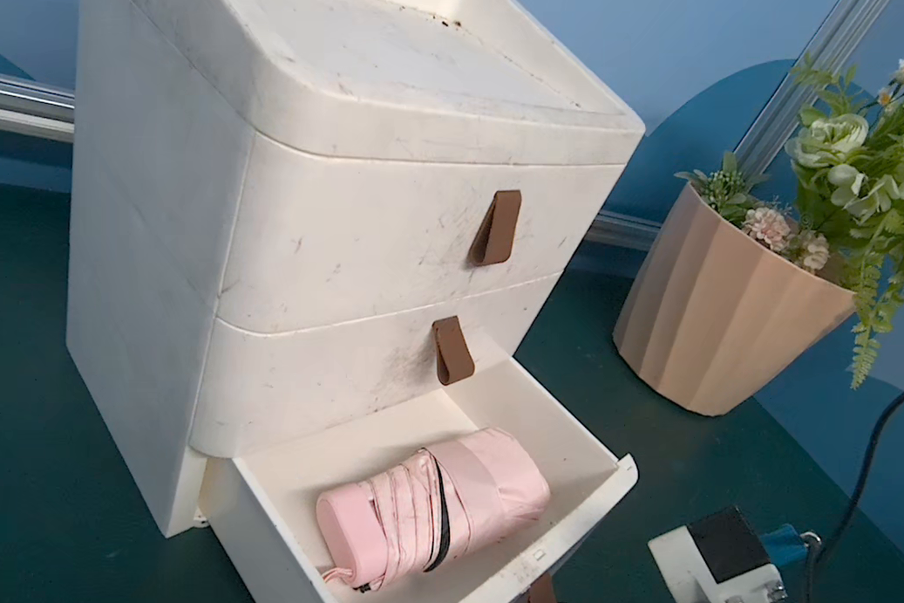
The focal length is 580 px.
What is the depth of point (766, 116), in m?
0.751
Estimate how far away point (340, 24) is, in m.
0.276
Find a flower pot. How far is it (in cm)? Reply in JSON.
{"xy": [710, 321], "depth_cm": 55.5}
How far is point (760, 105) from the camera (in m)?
0.750
